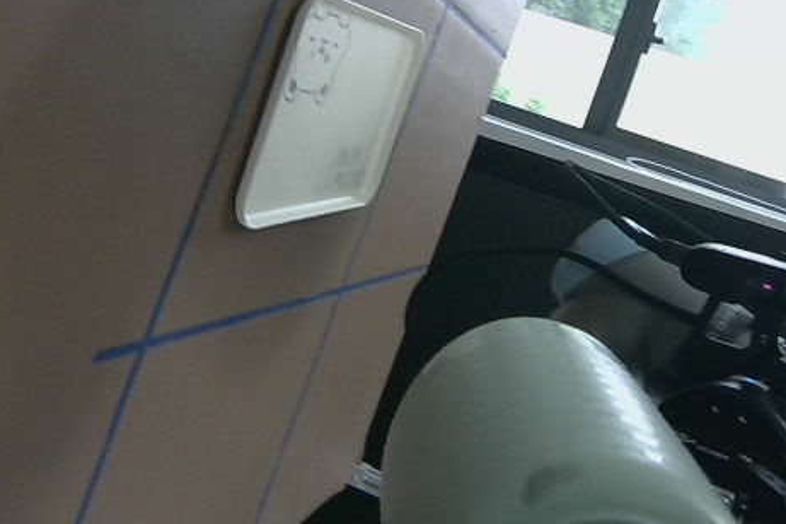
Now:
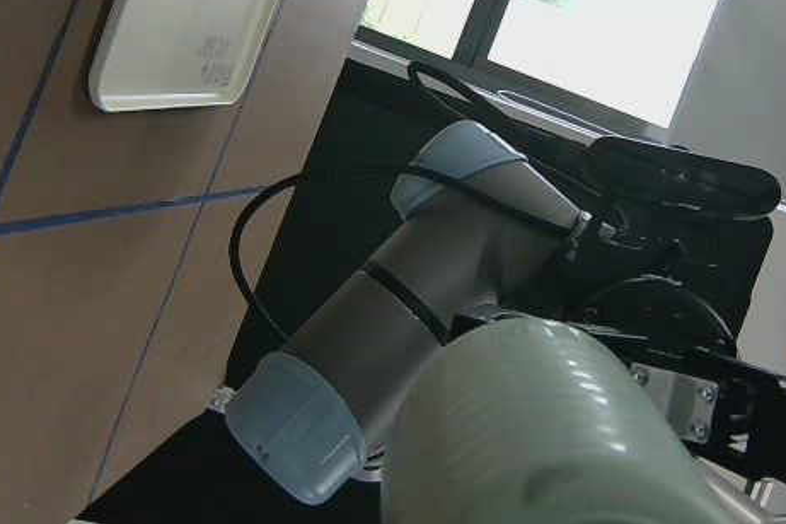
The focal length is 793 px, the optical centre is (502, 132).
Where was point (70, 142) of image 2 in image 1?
[220, 258]
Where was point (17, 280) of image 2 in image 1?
[175, 384]
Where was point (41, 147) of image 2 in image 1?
[195, 266]
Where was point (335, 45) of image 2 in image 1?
[462, 134]
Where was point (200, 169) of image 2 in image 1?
[337, 266]
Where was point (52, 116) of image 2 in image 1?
[204, 239]
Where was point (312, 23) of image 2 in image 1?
[440, 118]
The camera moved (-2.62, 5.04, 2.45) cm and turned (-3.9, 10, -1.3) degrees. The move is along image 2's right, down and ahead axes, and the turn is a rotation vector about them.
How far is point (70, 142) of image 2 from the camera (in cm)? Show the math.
Same point in image 1: (220, 258)
Lens distortion: small
With the camera's turn undone = (220, 258) rotated by (3.9, -10, 1.3) degrees = (53, 203)
Shift in y = 203 − 142 = 61 px
Pixels from centre = 203 − 132 = 71 px
Depth = (focal length × move down − pixels from centre × move ahead) / shift = (793 × 5.04 − 71 × 2.45) / 61 = (3996.72 − 173.95) / 61 = 3822.77 / 61 = 62.7 cm
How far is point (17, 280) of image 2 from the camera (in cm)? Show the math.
Same point in image 1: (175, 384)
Lens distortion: small
With the camera's turn undone = (175, 384) rotated by (3.9, -10, 1.3) degrees = (2, 337)
Shift in y = 337 − 280 = 57 px
Pixels from centre = 337 − 132 = 205 px
Depth = (focal length × move down − pixels from centre × move ahead) / shift = (793 × 5.04 − 205 × 2.45) / 57 = (3996.72 − 502.25) / 57 = 3494.47 / 57 = 61.3 cm
